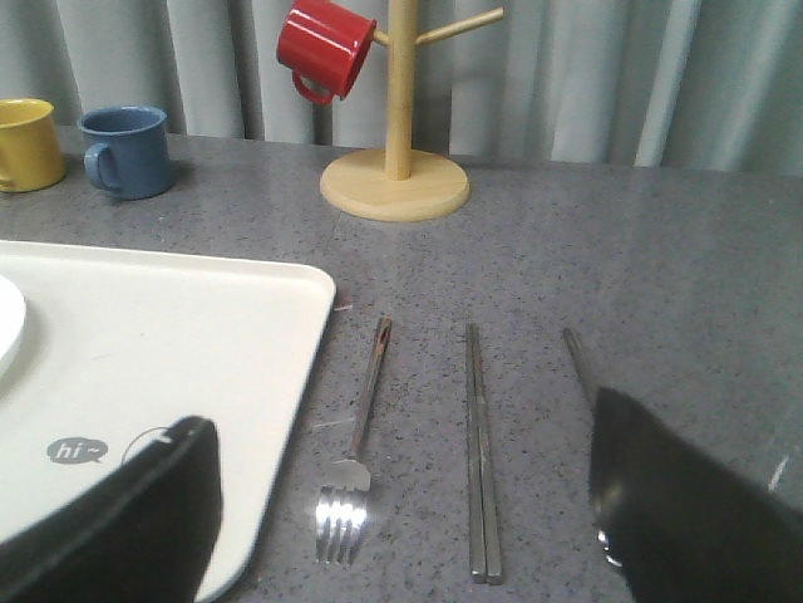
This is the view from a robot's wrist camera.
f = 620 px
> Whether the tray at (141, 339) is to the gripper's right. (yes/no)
no
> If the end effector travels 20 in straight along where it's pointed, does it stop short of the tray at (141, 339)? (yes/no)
no
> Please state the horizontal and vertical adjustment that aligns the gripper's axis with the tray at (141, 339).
6.9 in to the left and 4.1 in down
